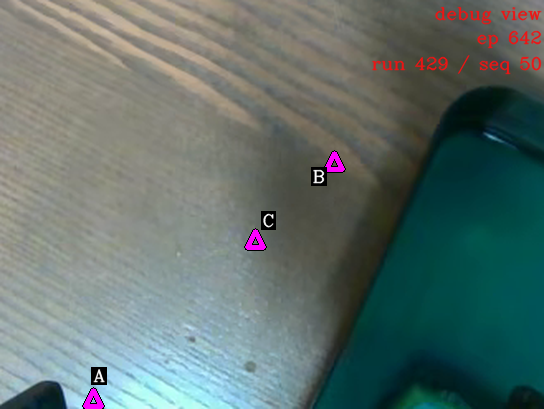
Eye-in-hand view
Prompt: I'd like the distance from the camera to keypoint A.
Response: Maybe 24.0 centimeters.

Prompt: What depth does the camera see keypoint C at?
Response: The depth is 25.3 centimeters.

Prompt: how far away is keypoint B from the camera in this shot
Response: Keypoint B sits about 26.0 centimeters away.

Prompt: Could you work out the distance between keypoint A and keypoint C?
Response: Around 10.2 centimeters, point to point.

